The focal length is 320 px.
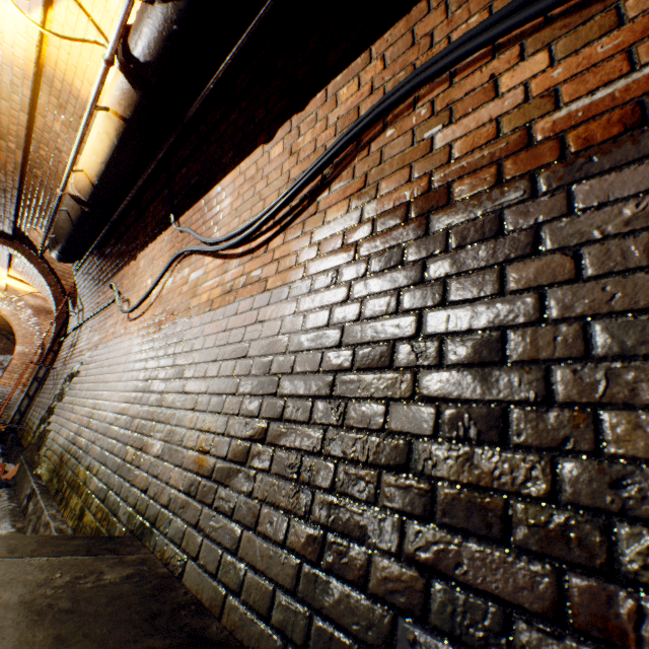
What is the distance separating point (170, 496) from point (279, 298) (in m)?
1.10

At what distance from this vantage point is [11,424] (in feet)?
21.8

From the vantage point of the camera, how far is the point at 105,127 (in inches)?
104

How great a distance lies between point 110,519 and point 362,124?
2607 millimetres

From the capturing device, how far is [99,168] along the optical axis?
3.04 m

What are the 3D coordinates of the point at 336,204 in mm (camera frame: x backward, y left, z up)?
(-1553, -56, 575)

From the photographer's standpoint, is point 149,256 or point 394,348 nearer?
point 394,348

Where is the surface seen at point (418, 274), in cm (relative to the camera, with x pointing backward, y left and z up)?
(-105, -30, 16)

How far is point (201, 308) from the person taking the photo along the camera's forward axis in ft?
7.57

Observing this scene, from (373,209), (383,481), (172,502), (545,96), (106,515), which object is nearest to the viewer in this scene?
(383,481)

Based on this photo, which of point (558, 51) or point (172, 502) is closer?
point (558, 51)

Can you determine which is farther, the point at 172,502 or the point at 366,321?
the point at 172,502

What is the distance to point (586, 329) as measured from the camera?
2.23 ft

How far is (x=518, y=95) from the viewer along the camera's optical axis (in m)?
1.03

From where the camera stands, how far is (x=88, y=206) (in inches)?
139

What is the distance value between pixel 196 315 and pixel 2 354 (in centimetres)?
2916

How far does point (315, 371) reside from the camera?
121 cm

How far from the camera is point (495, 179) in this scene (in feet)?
3.22

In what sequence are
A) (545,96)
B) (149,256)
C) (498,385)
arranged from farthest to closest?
(149,256) → (545,96) → (498,385)

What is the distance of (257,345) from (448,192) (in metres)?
1.05

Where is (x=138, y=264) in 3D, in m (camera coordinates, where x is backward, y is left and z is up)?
(-4.22, 2.42, 0.79)

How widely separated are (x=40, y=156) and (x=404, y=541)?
6798mm

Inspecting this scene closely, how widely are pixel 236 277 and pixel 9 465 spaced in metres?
5.42
